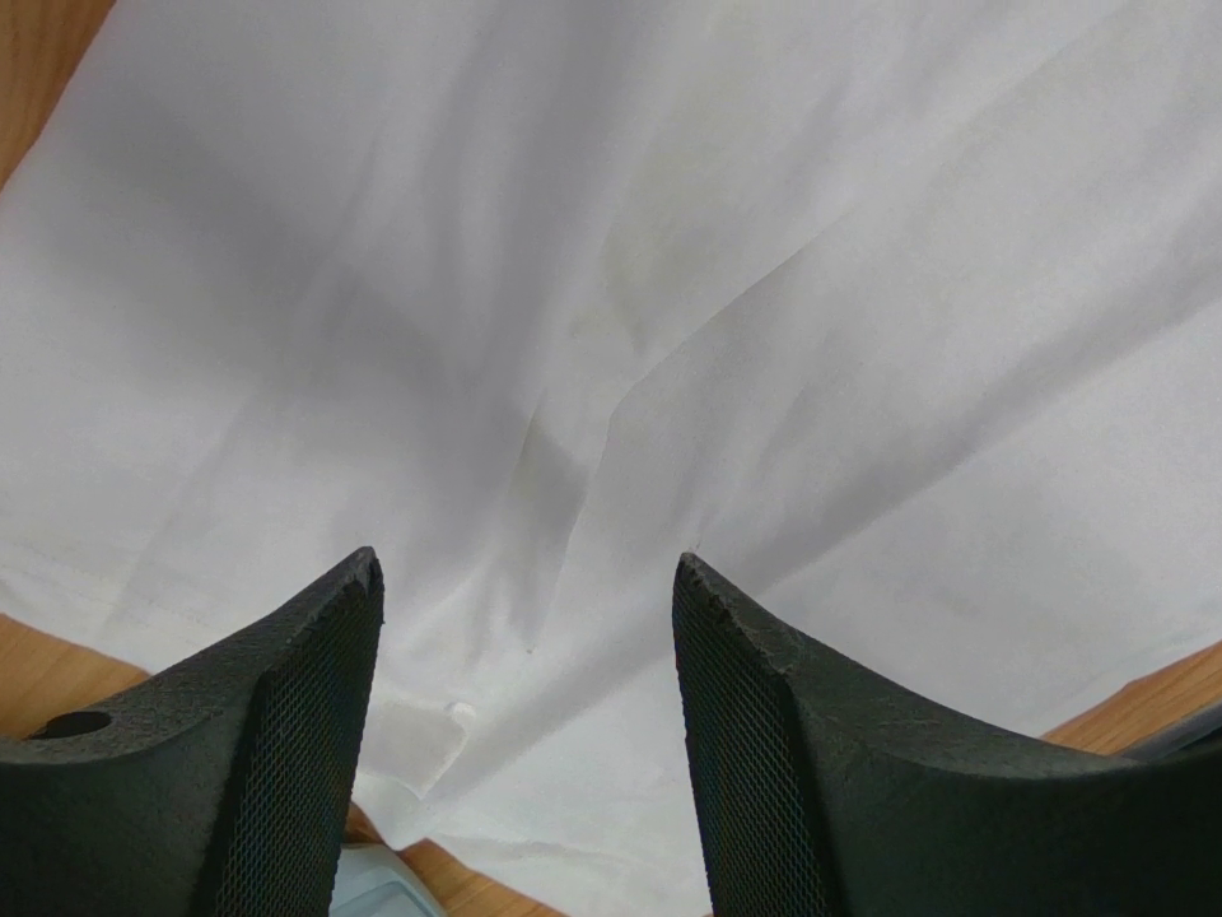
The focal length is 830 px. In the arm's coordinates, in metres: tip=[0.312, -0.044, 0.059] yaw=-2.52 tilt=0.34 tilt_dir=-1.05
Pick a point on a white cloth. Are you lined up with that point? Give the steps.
White cloth: at (532, 291)
Where the gripper would land: (519, 436)
Error right in the picture: about 0.002 m
Error up in the picture: about 0.035 m
Picture right, in the arm's axes = (cos(yaw), sin(yaw)) = (cos(-2.52), sin(-2.52)) = (-0.813, -0.582)
Picture up, in the arm's axes = (-sin(yaw), cos(yaw)) = (0.582, -0.813)
Move = error right * picture right + error up * picture up = 0.002 * (-0.813, -0.582) + 0.035 * (0.582, -0.813) = (0.019, -0.030) m
Goal = tip + move = (0.312, -0.044) + (0.019, -0.030) = (0.331, -0.074) m
Length of the move = sqrt(0.019^2 + (-0.030)^2) = 0.036 m
Lined up (within 0.02 m)? 0.036 >= 0.02, so no
